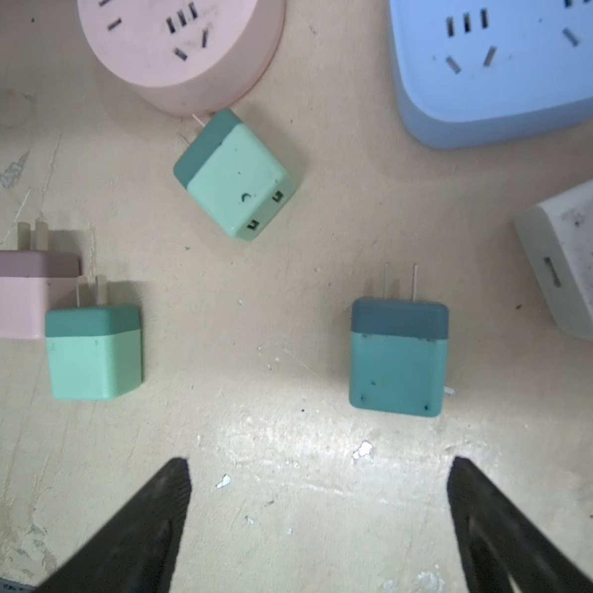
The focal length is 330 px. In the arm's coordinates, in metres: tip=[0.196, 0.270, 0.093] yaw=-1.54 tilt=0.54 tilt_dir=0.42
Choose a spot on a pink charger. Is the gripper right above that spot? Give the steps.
Pink charger: at (30, 278)
Spot straight below the gripper: (349, 401)
Offset right in the picture ≈ -0.166 m
Offset up in the picture ≈ 0.059 m
Picture right, in the arm's axes = (cos(yaw), sin(yaw)) = (cos(-1.54), sin(-1.54)) = (0.031, -1.000)
Picture up, in the arm's axes = (-sin(yaw), cos(yaw)) = (1.000, 0.031)
Move = offset right × picture right + offset up × picture up = -0.166 × (0.031, -1.000) + 0.059 × (1.000, 0.031) = (0.054, 0.168) m
Target = tip + move = (0.196, 0.270) + (0.054, 0.168) = (0.250, 0.438) m
Length of the move = √(0.054² + 0.168²) = 0.176 m
Lined up (within 0.02 m)? 0.176 ≥ 0.02, so no
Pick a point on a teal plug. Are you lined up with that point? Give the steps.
Teal plug: at (228, 169)
Spot straight below the gripper: (349, 401)
Offset right in the picture ≈ -0.053 m
Offset up in the picture ≈ 0.106 m
Picture right, in the arm's axes = (cos(yaw), sin(yaw)) = (cos(-1.54), sin(-1.54)) = (0.031, -1.000)
Picture up, in the arm's axes = (-sin(yaw), cos(yaw)) = (1.000, 0.031)
Move = offset right × picture right + offset up × picture up = -0.053 × (0.031, -1.000) + 0.106 × (1.000, 0.031) = (0.104, 0.056) m
Target = tip + move = (0.196, 0.270) + (0.104, 0.056) = (0.300, 0.326) m
Length of the move = √(0.104² + 0.056²) = 0.118 m
Lined up (within 0.02 m)? 0.118 ≥ 0.02, so no
